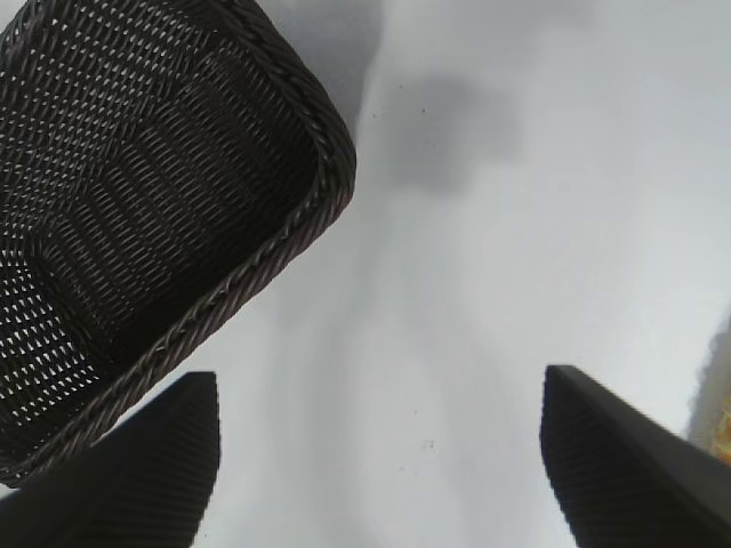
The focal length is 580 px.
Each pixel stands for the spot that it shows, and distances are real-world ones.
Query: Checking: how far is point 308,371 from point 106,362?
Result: I get 13.7 cm.
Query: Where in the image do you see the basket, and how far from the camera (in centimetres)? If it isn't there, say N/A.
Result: 150,171, 36.2 cm
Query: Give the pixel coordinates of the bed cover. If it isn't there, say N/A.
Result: N/A
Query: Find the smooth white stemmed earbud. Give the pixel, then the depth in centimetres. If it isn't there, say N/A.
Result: N/A
